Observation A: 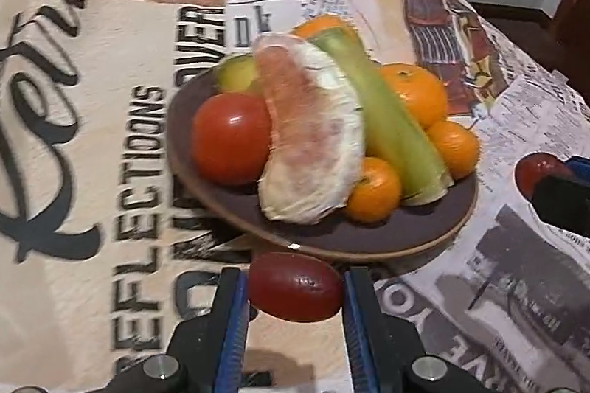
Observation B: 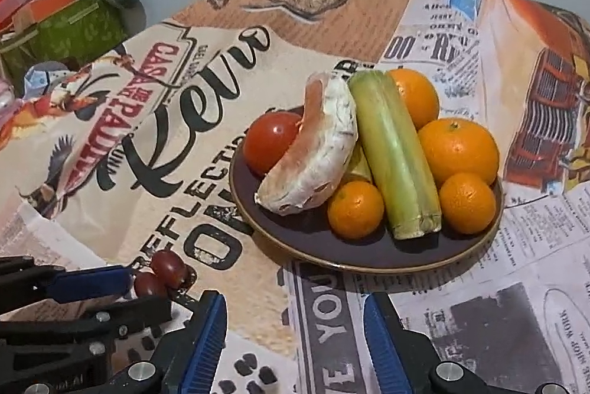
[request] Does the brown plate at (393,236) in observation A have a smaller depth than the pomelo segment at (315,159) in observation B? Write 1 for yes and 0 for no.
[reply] 0
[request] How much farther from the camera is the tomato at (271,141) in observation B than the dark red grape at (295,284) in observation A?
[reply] 11.6 cm.
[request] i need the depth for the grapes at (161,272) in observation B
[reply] 21.4 cm.
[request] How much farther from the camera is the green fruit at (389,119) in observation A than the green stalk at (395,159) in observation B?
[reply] 3.7 cm.
